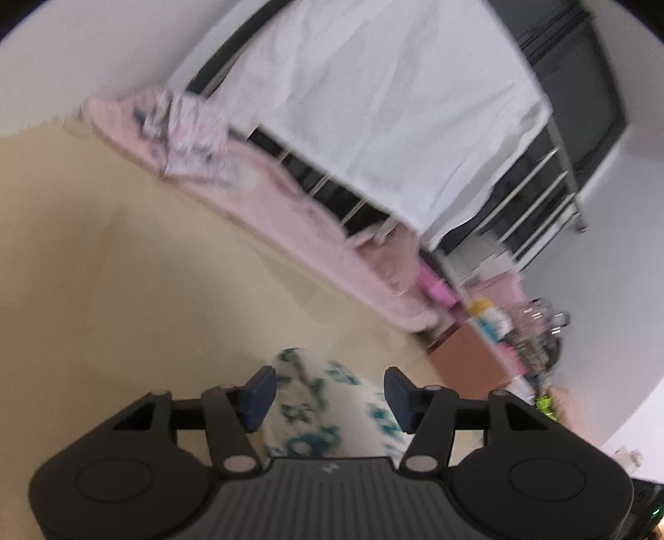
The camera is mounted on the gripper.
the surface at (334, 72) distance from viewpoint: 57 cm
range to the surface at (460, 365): 64 cm
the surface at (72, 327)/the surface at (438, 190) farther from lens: The surface at (438, 190)
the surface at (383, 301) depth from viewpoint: 71 cm
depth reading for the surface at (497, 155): 79 cm
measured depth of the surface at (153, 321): 20 cm
